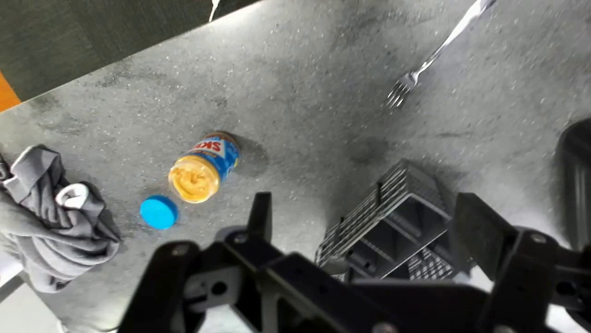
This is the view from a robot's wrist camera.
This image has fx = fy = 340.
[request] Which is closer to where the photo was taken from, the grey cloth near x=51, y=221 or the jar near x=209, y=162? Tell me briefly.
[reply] The jar is closer.
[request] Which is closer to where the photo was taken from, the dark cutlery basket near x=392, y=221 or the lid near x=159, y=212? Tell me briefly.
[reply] The dark cutlery basket is closer.
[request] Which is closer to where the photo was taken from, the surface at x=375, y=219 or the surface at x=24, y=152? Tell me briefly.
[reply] The surface at x=375, y=219 is closer.
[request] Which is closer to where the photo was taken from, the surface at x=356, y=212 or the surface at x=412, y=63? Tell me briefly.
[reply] The surface at x=412, y=63 is closer.
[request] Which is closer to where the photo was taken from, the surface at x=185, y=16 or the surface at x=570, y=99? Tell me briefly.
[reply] The surface at x=570, y=99 is closer.
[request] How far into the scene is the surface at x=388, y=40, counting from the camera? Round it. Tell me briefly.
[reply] 0.48 meters from the camera.
